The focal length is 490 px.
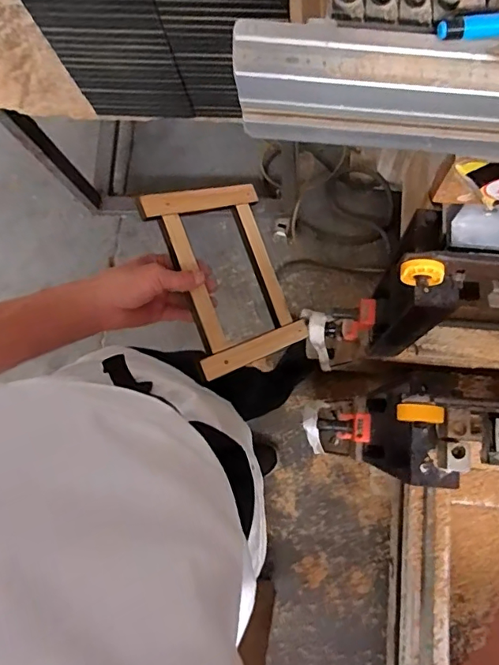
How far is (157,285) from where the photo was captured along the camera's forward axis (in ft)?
1.872

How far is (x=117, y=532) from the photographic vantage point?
0.876 feet

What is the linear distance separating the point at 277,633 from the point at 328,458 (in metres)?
0.485

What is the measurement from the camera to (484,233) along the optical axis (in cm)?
51.1

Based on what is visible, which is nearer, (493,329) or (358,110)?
(358,110)

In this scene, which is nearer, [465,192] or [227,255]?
[465,192]

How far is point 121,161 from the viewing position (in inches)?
69.11

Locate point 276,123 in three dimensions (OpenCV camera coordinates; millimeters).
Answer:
(21, -153, 346)

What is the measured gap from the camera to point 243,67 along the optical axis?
0.302 meters

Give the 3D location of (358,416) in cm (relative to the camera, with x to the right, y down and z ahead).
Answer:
(20.5, 15.2, 89.0)

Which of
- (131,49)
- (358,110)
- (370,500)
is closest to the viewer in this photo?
(358,110)

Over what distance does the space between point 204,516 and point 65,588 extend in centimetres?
15.0

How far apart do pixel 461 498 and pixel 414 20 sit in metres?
1.367

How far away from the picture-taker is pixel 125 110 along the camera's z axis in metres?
0.935

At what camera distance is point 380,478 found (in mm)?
1452

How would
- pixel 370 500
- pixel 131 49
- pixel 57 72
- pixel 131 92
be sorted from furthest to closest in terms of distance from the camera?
pixel 370 500, pixel 57 72, pixel 131 92, pixel 131 49

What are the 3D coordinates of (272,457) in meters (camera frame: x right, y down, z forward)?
(0.081, 0.368, 1.488)

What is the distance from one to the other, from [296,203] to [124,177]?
27.50 inches

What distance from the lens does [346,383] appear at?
1.397m

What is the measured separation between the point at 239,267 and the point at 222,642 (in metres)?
1.410

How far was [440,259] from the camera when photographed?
51.5 centimetres

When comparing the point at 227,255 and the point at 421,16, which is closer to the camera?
the point at 421,16

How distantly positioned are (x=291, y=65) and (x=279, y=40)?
16mm
